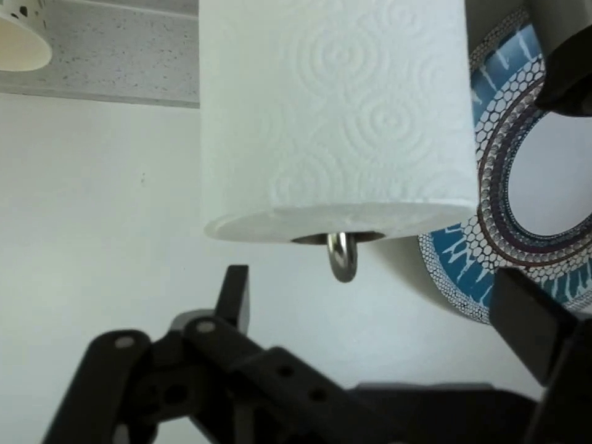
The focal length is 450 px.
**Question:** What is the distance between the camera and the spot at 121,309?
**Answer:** Approx. 46.9 centimeters

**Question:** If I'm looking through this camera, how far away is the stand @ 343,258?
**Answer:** Approx. 19.4 centimeters

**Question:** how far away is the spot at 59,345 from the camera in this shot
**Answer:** Approx. 45.2 centimeters

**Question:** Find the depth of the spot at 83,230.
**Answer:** Approx. 45.9 centimeters

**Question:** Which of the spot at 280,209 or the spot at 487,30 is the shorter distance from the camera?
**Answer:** The spot at 280,209

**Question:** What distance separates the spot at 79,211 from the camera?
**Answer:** Approx. 45.8 centimeters

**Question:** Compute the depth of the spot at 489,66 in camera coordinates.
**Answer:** Approx. 48.0 centimeters

